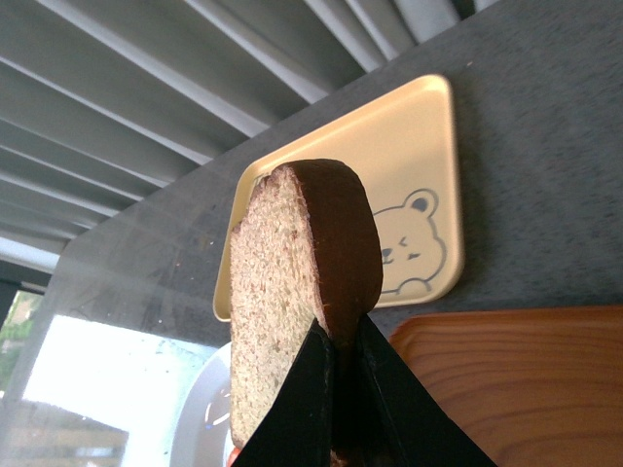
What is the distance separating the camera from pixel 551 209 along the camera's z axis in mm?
252

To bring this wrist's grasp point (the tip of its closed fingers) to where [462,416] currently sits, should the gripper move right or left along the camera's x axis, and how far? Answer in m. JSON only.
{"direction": "right", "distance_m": 0.086}

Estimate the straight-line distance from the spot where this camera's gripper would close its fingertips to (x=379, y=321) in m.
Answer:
0.219

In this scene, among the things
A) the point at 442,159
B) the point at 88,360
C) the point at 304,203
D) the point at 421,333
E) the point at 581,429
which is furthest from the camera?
the point at 88,360

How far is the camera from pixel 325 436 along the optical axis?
0.064 meters

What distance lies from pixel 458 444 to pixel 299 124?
489mm

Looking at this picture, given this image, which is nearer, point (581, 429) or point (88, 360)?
point (581, 429)

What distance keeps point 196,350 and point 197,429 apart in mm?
110

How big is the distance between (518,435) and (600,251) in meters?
0.116

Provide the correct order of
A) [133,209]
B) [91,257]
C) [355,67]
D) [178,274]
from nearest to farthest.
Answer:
1. [355,67]
2. [178,274]
3. [133,209]
4. [91,257]

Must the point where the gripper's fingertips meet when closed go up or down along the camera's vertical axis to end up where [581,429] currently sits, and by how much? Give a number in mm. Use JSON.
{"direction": "down", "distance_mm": 76}

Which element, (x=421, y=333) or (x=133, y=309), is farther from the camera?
(x=133, y=309)

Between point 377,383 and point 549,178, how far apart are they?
0.248m

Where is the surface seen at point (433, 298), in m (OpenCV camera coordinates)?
(0.086, 0.043, 0.275)

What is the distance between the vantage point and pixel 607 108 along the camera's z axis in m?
0.252

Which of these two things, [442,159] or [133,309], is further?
[133,309]

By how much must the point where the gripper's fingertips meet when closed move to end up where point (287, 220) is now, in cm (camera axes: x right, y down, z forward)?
(-1.5, -2.8, 1.1)

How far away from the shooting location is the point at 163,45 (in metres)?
0.460

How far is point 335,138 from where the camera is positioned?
441mm

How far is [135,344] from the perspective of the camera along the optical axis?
0.603 metres

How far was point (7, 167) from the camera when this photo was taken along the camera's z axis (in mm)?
765

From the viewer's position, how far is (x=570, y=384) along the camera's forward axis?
208mm

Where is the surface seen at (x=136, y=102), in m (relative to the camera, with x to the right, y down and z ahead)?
(-0.259, -0.201, 0.570)

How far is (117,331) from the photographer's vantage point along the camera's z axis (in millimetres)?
673

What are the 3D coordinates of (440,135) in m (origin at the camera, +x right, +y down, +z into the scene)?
(0.111, -0.089, 0.335)
